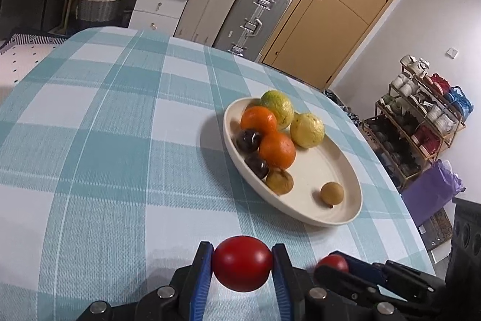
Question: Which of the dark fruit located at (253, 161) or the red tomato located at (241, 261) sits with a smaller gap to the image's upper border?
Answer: The dark fruit

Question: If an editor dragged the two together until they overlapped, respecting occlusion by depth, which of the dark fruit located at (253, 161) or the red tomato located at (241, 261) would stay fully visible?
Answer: The red tomato

